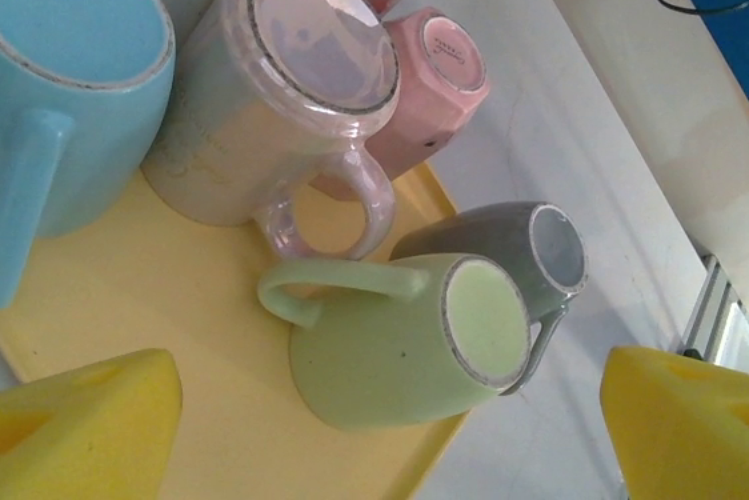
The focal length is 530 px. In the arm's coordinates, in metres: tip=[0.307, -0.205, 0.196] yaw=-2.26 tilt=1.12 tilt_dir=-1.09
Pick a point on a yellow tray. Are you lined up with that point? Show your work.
Yellow tray: at (145, 279)
Going straight down, the gripper lands at: (125, 438)
Error right in the picture ≈ -0.006 m (as if seen from straight overhead; perspective puts the point's pixel right of the landing spot)
Error up in the picture ≈ 0.067 m
Picture right, in the arm's axes = (cos(yaw), sin(yaw)) = (cos(-2.26), sin(-2.26)) = (-0.636, -0.772)
Picture up, in the arm's axes = (-sin(yaw), cos(yaw)) = (0.772, -0.636)
Move = error right · picture right + error up · picture up = -0.006 · (-0.636, -0.772) + 0.067 · (0.772, -0.636) = (0.056, -0.038) m
New position = tip + move = (0.307, -0.205) + (0.056, -0.038) = (0.363, -0.243) m
Distance to move = √(0.056² + (-0.038)²) = 0.068 m
Lined up (within 0.02 m)? 0.068 ≥ 0.02, so no
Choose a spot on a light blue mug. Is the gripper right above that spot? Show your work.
Light blue mug: at (65, 40)
Going straight down, the gripper lands at: (125, 438)
Error right in the picture ≈ -0.066 m
Error up in the picture ≈ 0.099 m
Picture right, in the arm's axes = (cos(yaw), sin(yaw)) = (cos(-2.26), sin(-2.26)) = (-0.636, -0.772)
Picture up, in the arm's axes = (-sin(yaw), cos(yaw)) = (0.772, -0.636)
Move = error right · picture right + error up · picture up = -0.066 · (-0.636, -0.772) + 0.099 · (0.772, -0.636) = (0.118, -0.012) m
New position = tip + move = (0.307, -0.205) + (0.118, -0.012) = (0.425, -0.217) m
Distance to move = √(0.118² + (-0.012)²) = 0.119 m
Lined up (within 0.02 m)? 0.119 ≥ 0.02, so no
